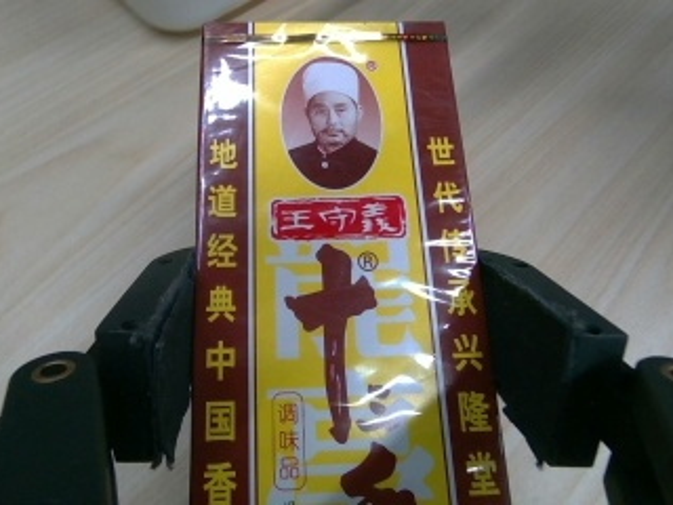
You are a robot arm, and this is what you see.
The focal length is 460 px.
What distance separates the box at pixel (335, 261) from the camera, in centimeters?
8.2cm or so.
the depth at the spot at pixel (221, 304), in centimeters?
It's roughly 7.8cm from the lens.
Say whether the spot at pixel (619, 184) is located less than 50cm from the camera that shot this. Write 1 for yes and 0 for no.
1
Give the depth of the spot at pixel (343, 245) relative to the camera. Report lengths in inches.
Its depth is about 3.3in.
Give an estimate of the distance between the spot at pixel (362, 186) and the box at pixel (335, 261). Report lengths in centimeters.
Best guess: 1.6cm.
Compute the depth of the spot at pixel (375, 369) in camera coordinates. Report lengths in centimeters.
The spot at pixel (375, 369) sits about 7.8cm away.
